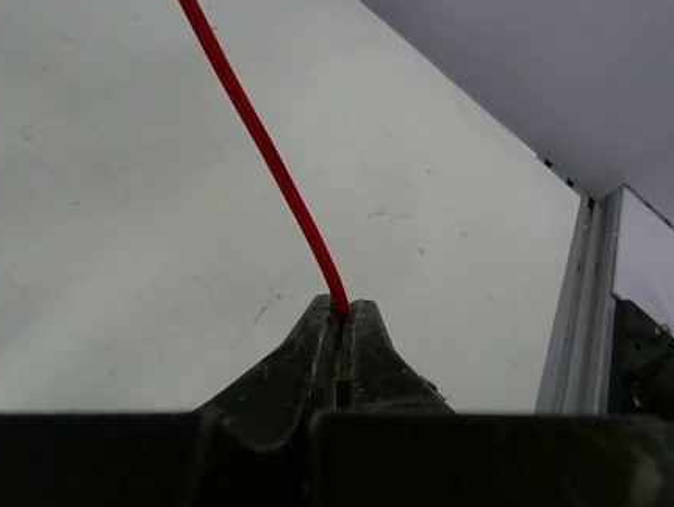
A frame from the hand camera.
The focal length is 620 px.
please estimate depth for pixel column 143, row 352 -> I'd say 24.4 centimeters.
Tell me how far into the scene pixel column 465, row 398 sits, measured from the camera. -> 32.3 centimeters.
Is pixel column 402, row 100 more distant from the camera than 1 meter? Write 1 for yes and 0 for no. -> 0
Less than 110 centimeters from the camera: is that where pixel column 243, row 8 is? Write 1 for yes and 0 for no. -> 1
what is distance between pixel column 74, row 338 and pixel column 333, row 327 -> 15.0 centimeters
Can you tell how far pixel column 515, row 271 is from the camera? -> Somewhere near 42.1 centimeters.
